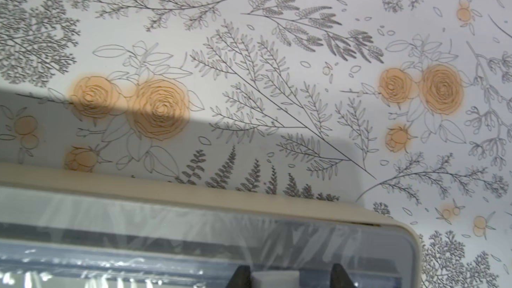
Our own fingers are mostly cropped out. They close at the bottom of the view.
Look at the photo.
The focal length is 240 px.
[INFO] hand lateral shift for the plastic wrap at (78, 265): 85 millimetres left.
